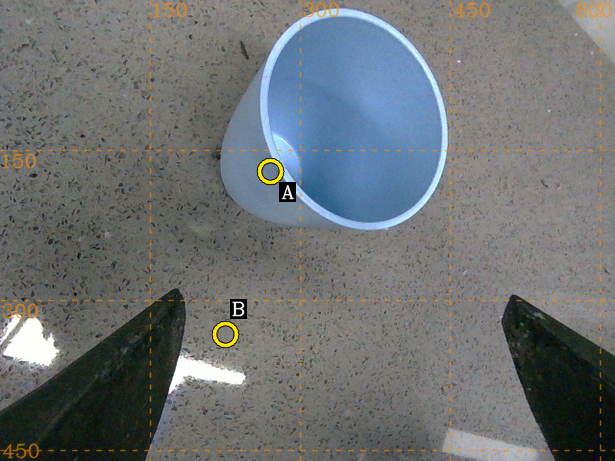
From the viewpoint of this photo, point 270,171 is 12.2 cm away.
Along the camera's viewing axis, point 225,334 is 21.2 cm out.
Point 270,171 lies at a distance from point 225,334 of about 12.2 cm.
